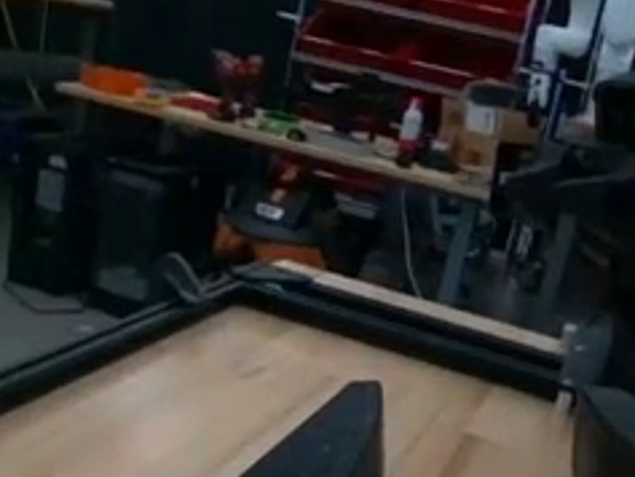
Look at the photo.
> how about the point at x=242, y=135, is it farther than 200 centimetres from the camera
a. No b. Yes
b. Yes
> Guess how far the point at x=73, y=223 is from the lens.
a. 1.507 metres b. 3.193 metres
b. 3.193 metres
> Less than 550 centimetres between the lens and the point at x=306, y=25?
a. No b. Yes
b. Yes
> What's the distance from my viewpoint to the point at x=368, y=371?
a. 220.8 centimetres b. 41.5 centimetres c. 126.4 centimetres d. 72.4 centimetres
d. 72.4 centimetres
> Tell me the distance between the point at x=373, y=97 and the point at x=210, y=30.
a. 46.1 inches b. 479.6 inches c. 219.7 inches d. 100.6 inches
a. 46.1 inches
